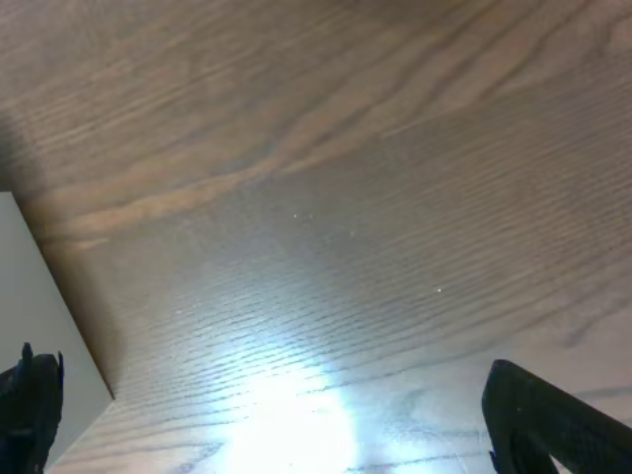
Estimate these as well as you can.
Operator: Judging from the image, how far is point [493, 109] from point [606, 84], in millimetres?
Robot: 70 millimetres.
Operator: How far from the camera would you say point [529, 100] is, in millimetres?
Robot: 294 millimetres.
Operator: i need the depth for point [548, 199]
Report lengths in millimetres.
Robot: 302 millimetres.
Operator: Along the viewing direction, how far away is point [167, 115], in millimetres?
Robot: 301 millimetres.
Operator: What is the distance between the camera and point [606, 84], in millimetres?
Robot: 292 millimetres.
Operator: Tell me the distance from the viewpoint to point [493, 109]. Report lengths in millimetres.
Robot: 295 millimetres.
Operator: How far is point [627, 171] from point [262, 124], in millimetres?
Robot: 242 millimetres.
